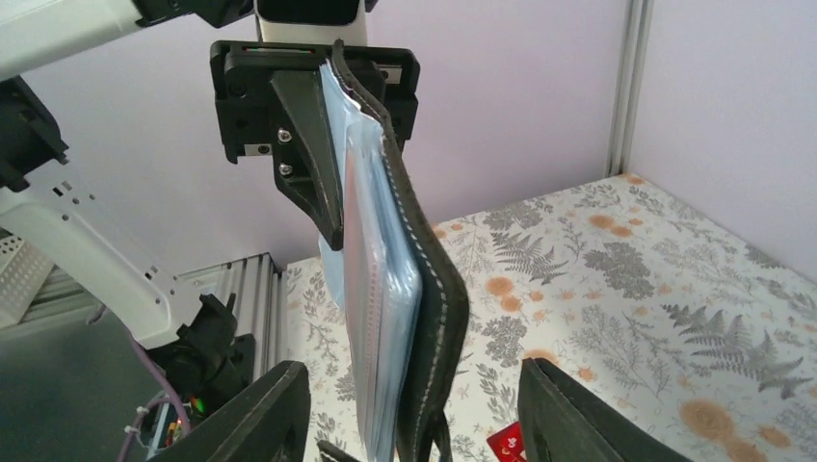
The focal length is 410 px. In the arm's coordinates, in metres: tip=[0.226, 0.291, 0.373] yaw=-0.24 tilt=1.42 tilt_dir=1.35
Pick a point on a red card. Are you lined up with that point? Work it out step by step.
Red card: at (506, 443)
Spot straight below the gripper: (418, 381)
Error right in the picture ≈ 0.048 m
Error up in the picture ≈ 0.178 m (as if seen from straight overhead; perspective puts the point's pixel below the landing spot)
Picture right, in the arm's axes = (cos(yaw), sin(yaw)) = (cos(-0.24), sin(-0.24)) = (0.971, -0.238)
Picture up, in the arm's axes = (-sin(yaw), cos(yaw)) = (0.238, 0.971)
Move = error right × picture right + error up × picture up = 0.048 × (0.971, -0.238) + 0.178 × (0.238, 0.971) = (0.089, 0.161) m
Goal = tip + move = (0.226, 0.291) + (0.089, 0.161) = (0.315, 0.452) m
Length of the move = √(0.089² + 0.161²) = 0.184 m
Lined up (within 0.02 m)? 0.184 ≥ 0.02, so no
